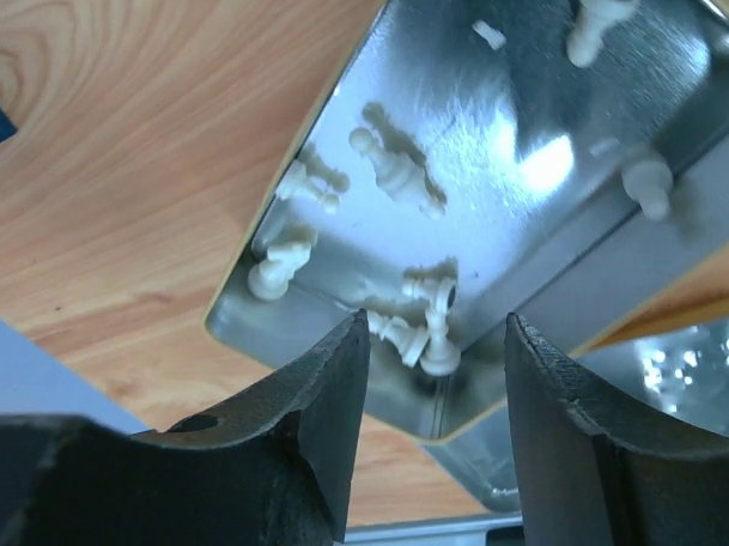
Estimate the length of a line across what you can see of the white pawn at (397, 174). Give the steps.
Physical span ≈ 4.8 cm
Opposite edges: (353, 131), (440, 217)
Apparent span = √((440 − 353)² + (217 − 131)²) = 122 px
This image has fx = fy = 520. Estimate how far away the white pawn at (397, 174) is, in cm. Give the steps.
Depth = focal length × physical span / apparent span = 520 × 4.8 / 122 = 20.5 cm
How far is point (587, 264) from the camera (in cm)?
20.0
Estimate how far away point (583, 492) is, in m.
0.067
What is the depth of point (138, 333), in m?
0.290
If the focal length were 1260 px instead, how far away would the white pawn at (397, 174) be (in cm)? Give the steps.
Depth = focal length × physical span / apparent span = 1260 × 4.8 / 122 = 49.6 cm
